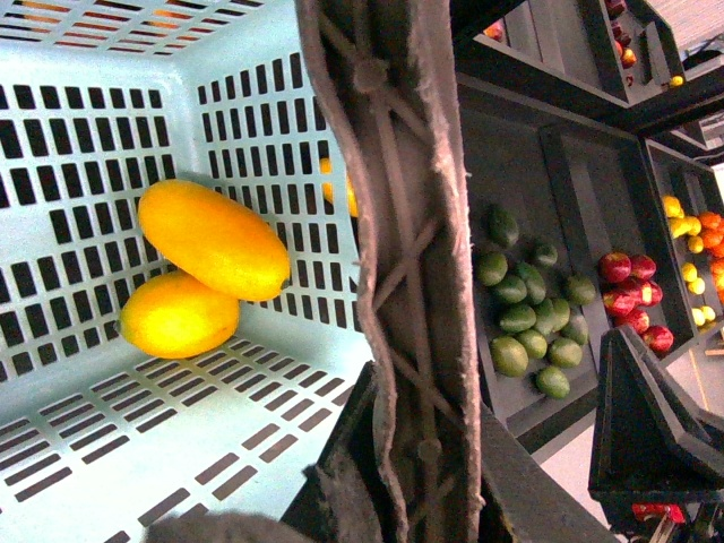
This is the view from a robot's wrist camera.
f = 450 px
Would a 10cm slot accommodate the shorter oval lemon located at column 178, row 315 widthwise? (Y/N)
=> Y.
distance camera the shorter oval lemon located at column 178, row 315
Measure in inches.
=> Maybe 11.3in.
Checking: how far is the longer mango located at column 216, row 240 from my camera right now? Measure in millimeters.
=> It's roughly 280mm from the lens.
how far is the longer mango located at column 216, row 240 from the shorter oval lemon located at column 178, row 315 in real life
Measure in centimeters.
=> Estimated: 5.4cm.
